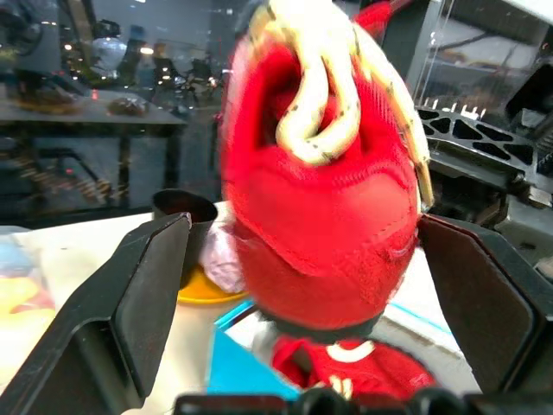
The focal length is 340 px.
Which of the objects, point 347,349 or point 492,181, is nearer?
point 492,181

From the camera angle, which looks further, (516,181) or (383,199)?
(516,181)

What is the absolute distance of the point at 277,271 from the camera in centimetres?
9.6

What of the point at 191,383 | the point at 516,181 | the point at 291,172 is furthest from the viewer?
the point at 191,383

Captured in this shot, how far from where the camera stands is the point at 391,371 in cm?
30.7

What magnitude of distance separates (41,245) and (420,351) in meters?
0.477

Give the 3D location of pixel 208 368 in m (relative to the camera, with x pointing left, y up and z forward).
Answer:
(0.067, -0.160, 0.336)

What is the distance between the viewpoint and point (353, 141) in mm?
88

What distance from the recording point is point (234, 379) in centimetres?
29.1

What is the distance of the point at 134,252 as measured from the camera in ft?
0.243

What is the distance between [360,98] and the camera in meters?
0.088

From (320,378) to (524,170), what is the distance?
0.248 m

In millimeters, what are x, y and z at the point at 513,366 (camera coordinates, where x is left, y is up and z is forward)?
(-45, -30, 64)

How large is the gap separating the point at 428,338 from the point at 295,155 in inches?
11.27

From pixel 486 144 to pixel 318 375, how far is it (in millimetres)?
249

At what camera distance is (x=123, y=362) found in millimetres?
64

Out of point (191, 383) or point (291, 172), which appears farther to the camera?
point (191, 383)

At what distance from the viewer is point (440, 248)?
90mm

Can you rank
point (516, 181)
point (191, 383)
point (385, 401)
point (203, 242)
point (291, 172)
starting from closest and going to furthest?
point (385, 401)
point (291, 172)
point (516, 181)
point (191, 383)
point (203, 242)

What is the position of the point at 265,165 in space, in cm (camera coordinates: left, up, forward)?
(0.3, 1.1, 8.7)

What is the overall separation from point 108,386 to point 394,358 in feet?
1.012

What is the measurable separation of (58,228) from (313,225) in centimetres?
52.6

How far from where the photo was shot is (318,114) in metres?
0.084
